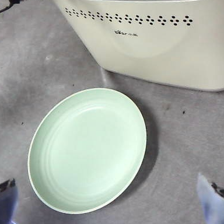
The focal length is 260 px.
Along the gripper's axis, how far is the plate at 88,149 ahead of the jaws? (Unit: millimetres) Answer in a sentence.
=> Measured along the approach axis, the fingertips are short of the plate at 88,149 by 259 millimetres.
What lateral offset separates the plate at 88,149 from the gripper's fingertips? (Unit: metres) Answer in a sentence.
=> To be in line with the plate at 88,149, the fingertips should slide 0.034 metres left.
